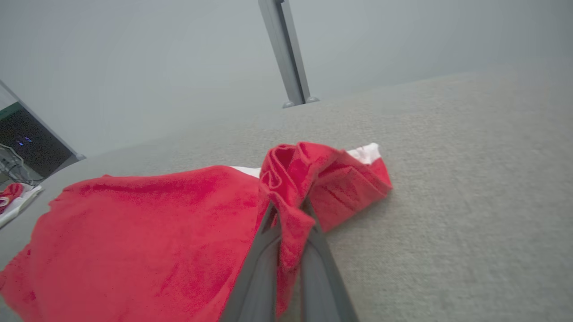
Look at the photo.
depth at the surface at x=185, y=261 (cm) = 15.4
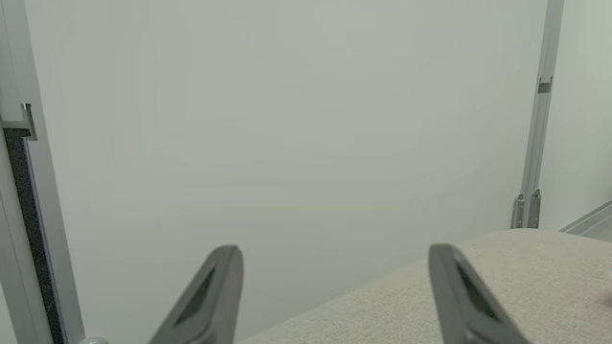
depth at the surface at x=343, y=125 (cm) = 72.7
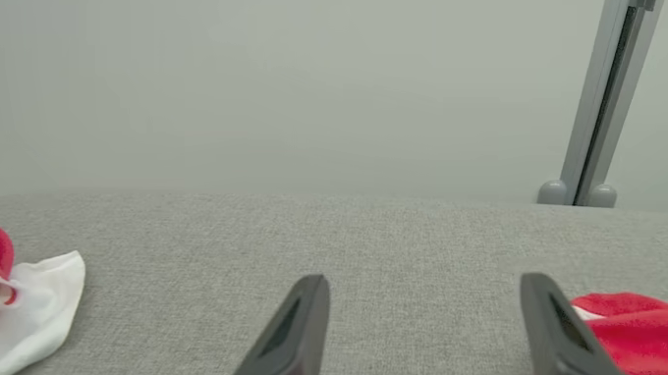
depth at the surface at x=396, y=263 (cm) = 27.6
